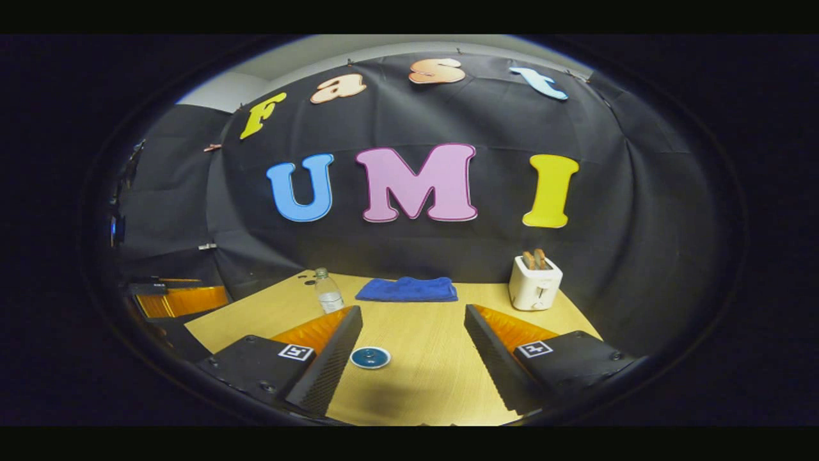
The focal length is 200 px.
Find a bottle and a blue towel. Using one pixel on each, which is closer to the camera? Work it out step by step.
Bottle: pixel (328, 292), depth ~ 44.9 cm
Blue towel: pixel (407, 290), depth ~ 69.6 cm
Comparison: 44.9 < 69.6
Closer to the camera: bottle
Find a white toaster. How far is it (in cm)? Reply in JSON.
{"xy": [533, 283], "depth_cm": 46.6}
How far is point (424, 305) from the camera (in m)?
0.62
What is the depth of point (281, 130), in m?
0.63
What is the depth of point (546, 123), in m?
0.46
